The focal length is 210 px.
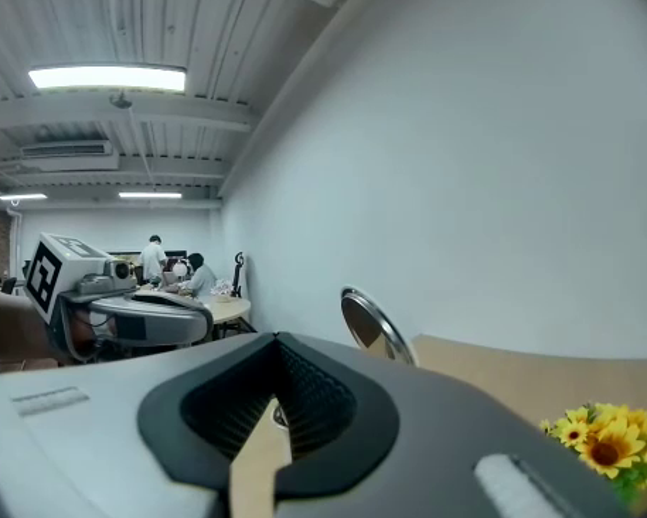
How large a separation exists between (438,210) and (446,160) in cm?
19.3

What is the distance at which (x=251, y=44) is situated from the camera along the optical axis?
1151 millimetres

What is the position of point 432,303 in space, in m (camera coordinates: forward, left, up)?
(0.890, -0.458, -0.191)

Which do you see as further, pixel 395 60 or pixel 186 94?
pixel 186 94

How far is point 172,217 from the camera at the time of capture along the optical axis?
12.678ft

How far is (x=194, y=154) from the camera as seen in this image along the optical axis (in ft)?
9.10

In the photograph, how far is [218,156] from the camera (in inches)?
118.11

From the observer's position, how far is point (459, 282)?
789 millimetres

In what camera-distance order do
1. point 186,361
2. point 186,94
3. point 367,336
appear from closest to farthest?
1. point 186,361
2. point 367,336
3. point 186,94

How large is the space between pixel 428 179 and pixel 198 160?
3.55m

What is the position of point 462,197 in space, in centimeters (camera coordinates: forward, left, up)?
(73.0, -51.7, 20.8)

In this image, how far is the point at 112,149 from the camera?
1721mm

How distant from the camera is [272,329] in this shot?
2.29 m

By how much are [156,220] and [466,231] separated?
509.0cm

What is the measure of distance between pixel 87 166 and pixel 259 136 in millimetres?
2598

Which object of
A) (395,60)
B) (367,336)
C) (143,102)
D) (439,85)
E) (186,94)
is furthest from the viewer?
(186,94)

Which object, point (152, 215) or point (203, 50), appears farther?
point (152, 215)

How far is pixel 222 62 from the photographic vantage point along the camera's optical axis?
1.26 meters

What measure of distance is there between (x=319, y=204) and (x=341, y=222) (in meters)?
0.25

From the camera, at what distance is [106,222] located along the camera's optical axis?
9.860 feet

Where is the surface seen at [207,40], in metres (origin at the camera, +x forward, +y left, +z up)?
(0.985, 0.817, 1.709)

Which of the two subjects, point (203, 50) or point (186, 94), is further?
point (186, 94)

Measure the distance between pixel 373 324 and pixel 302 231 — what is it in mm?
1439
